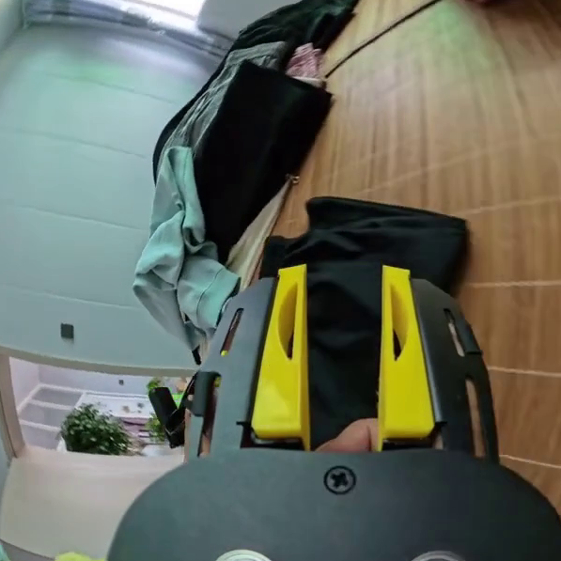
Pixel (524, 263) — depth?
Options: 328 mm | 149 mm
149 mm
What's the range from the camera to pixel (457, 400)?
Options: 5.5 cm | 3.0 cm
5.5 cm
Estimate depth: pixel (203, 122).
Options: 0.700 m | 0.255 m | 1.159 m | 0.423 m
0.700 m
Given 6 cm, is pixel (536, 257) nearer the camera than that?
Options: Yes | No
No
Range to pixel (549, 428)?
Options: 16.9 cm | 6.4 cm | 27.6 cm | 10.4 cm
10.4 cm
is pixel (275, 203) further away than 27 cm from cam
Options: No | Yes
Yes
